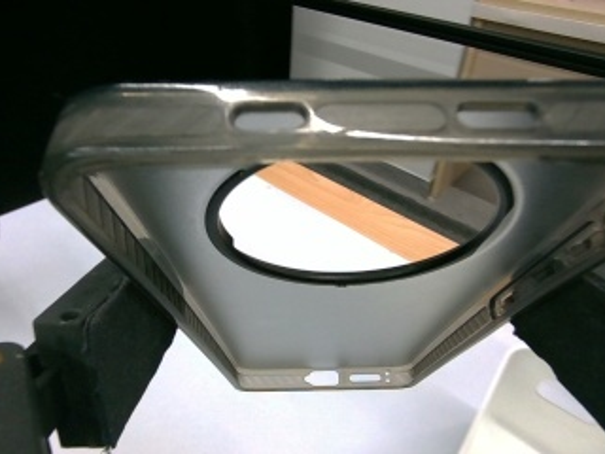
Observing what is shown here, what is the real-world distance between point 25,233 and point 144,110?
576 millimetres

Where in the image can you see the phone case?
(362, 284)

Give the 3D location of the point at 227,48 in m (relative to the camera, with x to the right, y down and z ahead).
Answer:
(-0.252, -0.606, 1.391)

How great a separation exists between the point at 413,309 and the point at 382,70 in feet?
5.362

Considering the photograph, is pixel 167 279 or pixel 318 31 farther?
pixel 318 31

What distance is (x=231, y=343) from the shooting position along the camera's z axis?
12.4 cm

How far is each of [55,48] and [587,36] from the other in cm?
133.6

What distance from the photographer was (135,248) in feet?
0.212

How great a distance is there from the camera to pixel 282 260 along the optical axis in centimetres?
48.9

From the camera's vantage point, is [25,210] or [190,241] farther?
[25,210]

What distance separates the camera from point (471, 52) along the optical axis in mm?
1352

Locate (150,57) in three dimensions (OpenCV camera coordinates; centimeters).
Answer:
(-43.6, -48.6, 117.8)

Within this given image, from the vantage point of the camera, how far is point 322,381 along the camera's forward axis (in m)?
0.167

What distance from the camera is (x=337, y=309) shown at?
3.59 inches

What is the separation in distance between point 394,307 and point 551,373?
0.266 meters

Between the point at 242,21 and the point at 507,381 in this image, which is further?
the point at 242,21

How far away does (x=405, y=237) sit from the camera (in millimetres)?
556

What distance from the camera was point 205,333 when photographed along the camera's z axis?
0.103 metres
